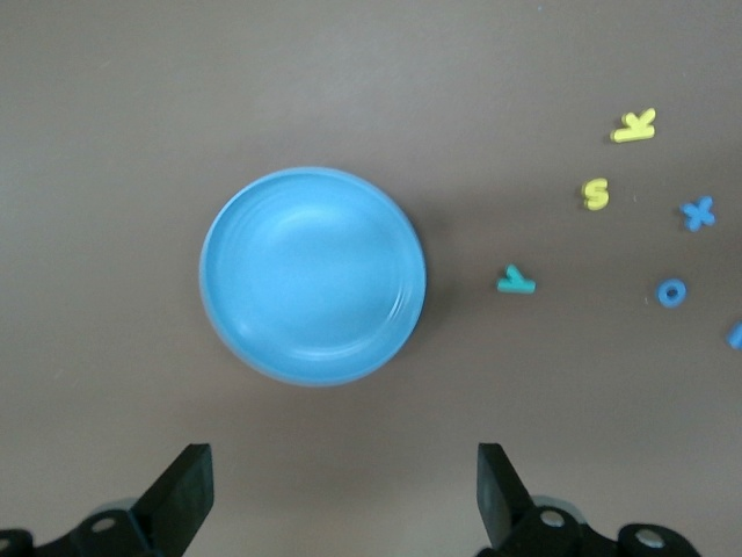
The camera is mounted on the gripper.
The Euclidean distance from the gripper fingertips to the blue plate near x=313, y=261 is 10.3 inches.
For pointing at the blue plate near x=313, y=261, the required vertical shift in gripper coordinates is up.
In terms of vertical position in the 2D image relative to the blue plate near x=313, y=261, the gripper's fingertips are further down.
